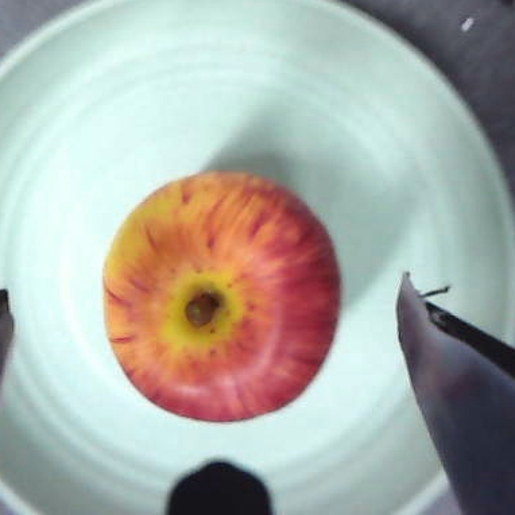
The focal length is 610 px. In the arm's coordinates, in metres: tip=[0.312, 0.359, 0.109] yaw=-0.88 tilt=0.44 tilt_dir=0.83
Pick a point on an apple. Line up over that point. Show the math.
Apple: at (221, 275)
Going straight down, the gripper lands at: (214, 296)
Gap right in the image: about 0.002 m
Gap up in the image: about 0.006 m
Image right, in the arm's axes = (cos(yaw), sin(yaw)) = (cos(-0.88), sin(-0.88)) = (0.637, -0.771)
Image up, in the arm's axes = (-sin(yaw), cos(yaw)) = (0.771, 0.637)
Move = gap right * image right + gap up * image up = 0.002 * (0.637, -0.771) + 0.006 * (0.771, 0.637) = (0.006, 0.002) m
New position = tip + move = (0.312, 0.359) + (0.006, 0.002) = (0.318, 0.361) m
Distance to move = sqrt(0.006^2 + 0.002^2) = 0.006 m
Already lined up (within 0.02 m)? 0.006 < 0.02, so yes
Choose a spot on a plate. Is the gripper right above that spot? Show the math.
Plate: at (174, 77)
Going straight down, the gripper lands at: (214, 296)
Gap right in the image: about -0.018 m
Gap up in the image: about 0.074 m
Image right, in the arm's axes = (cos(yaw), sin(yaw)) = (cos(-0.88), sin(-0.88)) = (0.637, -0.771)
Image up, in the arm's axes = (-sin(yaw), cos(yaw)) = (0.771, 0.637)
Move = gap right * image right + gap up * image up = -0.018 * (0.637, -0.771) + 0.074 * (0.771, 0.637) = (0.046, 0.061) m
New position = tip + move = (0.312, 0.359) + (0.046, 0.061) = (0.358, 0.420) m
Distance to move = sqrt(0.046^2 + 0.061^2) = 0.076 m
Lined up (within 0.02 m)? 0.076 >= 0.02, so no
